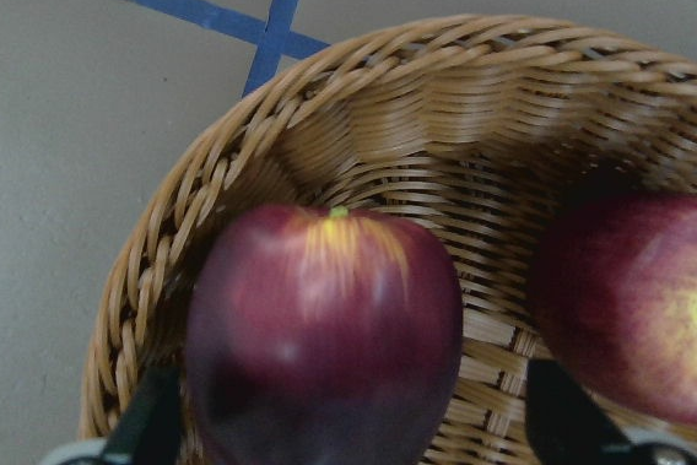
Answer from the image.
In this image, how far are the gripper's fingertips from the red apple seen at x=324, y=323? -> 2.9 cm
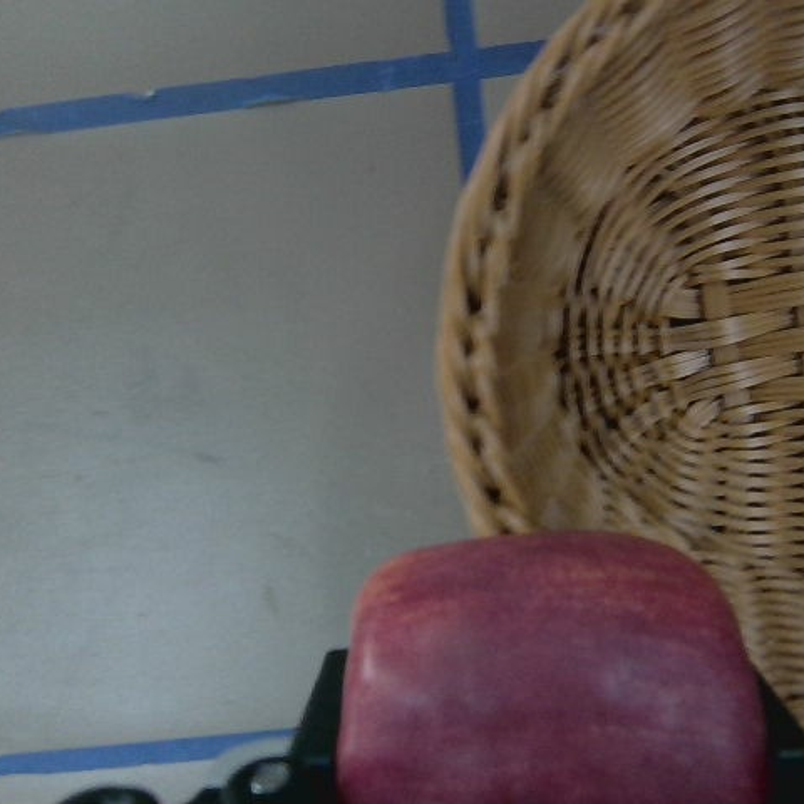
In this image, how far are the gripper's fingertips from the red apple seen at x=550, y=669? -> 4.9 cm
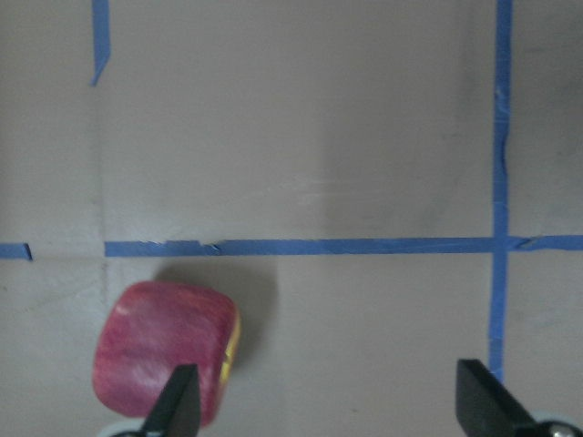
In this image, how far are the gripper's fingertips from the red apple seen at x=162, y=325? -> 10.3 cm
